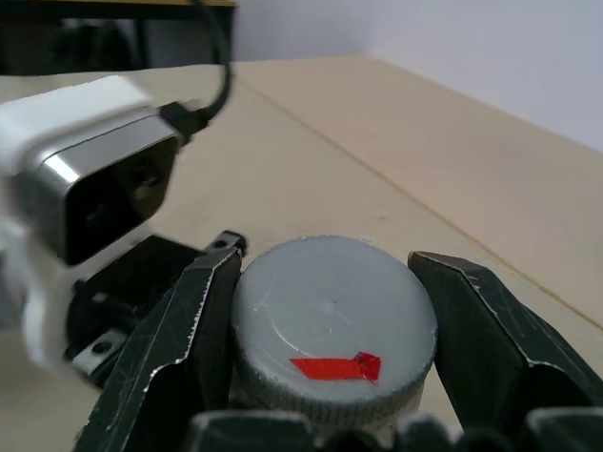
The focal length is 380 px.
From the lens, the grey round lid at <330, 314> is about 8 centimeters away.
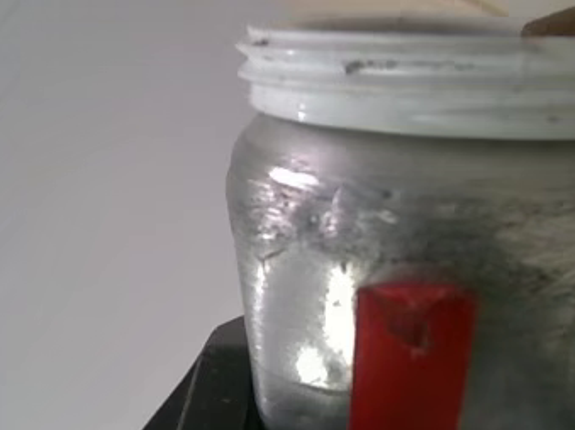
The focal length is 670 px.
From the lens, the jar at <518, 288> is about 5 centimeters away.
